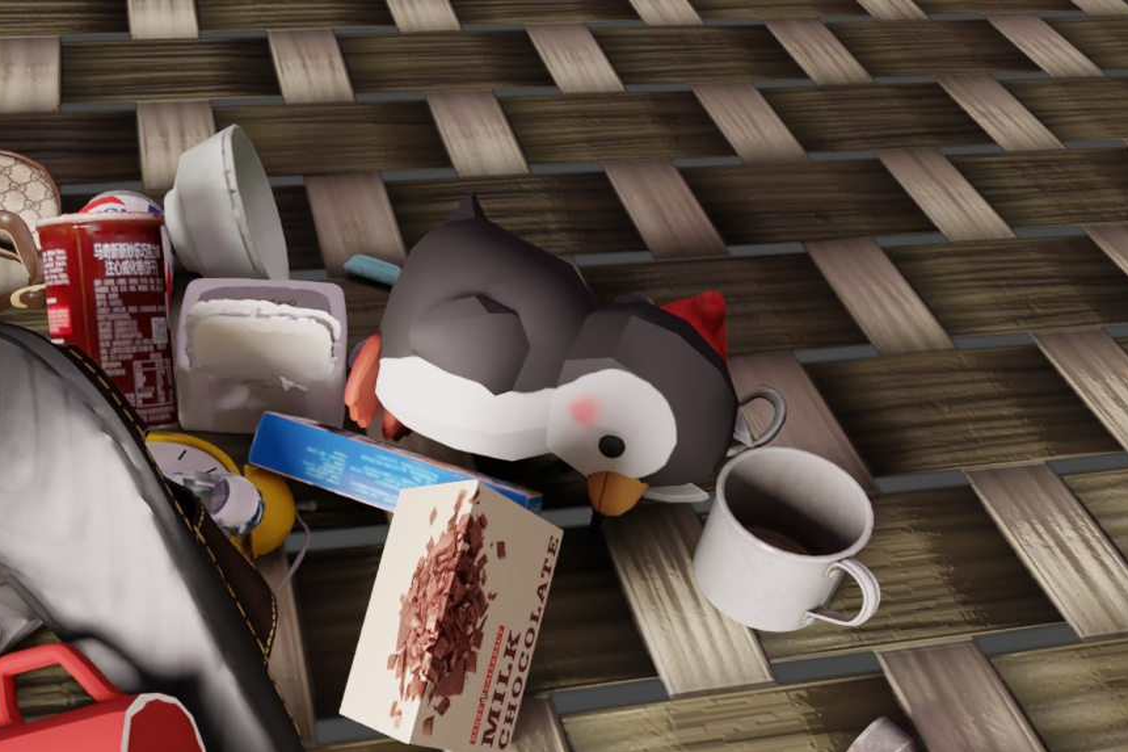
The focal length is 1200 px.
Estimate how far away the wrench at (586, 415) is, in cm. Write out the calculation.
Opposite edges: (349, 415), (785, 412)
True size parallel to the image plane ≈ 26.1 cm
Size in the image = sqrt((785 - 349)^2 + (415 - 412)^2) = 436 px
Depth = focal length * true size / size in the image = 1200 * 26.1 / 436 = 71.8 cm
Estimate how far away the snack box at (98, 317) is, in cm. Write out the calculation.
Opposite edges: (136, 212), (146, 424)
True size parallel to the image plane ≈ 12.1 cm
Size in the image = sqrt((146 - 136)^2 + (424 - 212)^2) = 212 px
Depth = focal length * true size / size in the image = 1200 * 12.1 / 212 = 68.5 cm
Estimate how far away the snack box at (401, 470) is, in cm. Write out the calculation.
Opposite edges: (258, 422), (537, 513)
True size parallel to the image plane ≈ 16.5 cm
Size in the image = sqrt((537 - 258)^2 + (513 - 422)^2) = 293 px
Depth = focal length * true size / size in the image = 1200 * 16.5 / 293 = 67.6 cm
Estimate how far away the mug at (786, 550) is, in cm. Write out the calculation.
Opposite edges: (694, 580), (877, 580)
True size parallel to the image plane ≈ 10.1 cm
Size in the image = 877 - 694 = 183 px
Depth = focal length * true size / size in the image = 1200 * 10.1 / 183 = 66.2 cm
